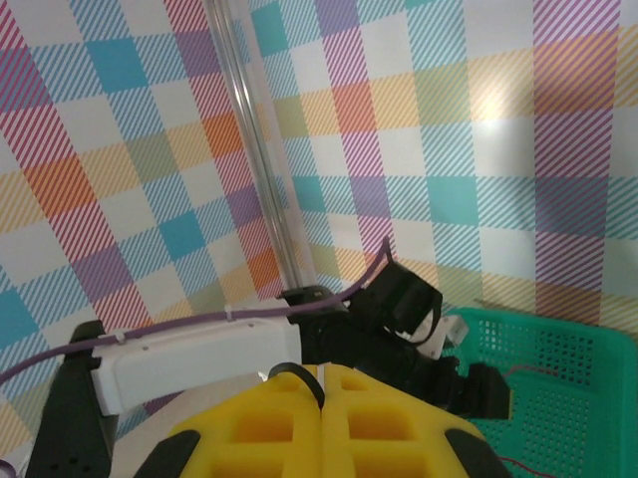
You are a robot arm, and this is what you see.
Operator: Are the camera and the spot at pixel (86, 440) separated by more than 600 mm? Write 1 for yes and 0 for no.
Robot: 0
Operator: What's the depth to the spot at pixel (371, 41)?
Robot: 648 mm
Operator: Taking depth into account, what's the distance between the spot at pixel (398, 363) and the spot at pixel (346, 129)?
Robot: 493 mm
